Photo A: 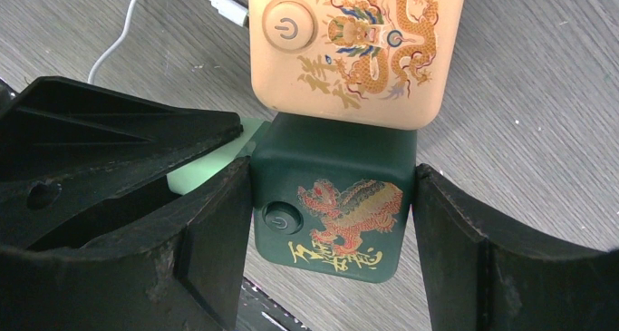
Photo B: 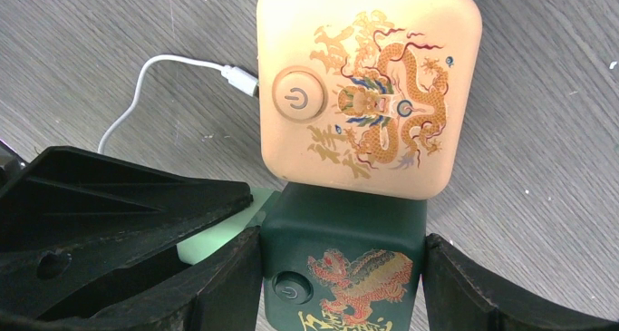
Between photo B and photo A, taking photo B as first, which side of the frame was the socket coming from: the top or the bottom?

the bottom

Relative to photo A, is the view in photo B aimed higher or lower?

higher

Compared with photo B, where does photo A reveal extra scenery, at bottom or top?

bottom

